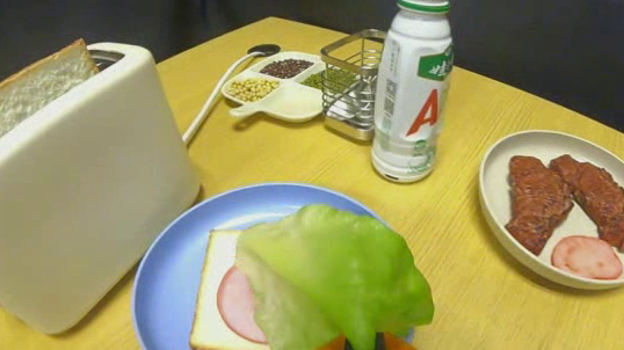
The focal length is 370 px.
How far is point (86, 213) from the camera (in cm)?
22.9
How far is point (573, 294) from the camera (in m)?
0.285
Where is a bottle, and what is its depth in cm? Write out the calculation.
Location: (411, 88)
Edge pixels: (377, 76), (447, 89)
Span in the image = sqrt((447 - 377)^2 + (89 - 76)^2) = 71 px
Real span ≈ 6.4 cm
Depth = focal length * real span / span in the image = 370 * 6.4 / 71 = 33.4 cm
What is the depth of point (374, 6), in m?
0.644
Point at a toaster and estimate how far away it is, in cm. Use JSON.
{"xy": [75, 235], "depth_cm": 22.3}
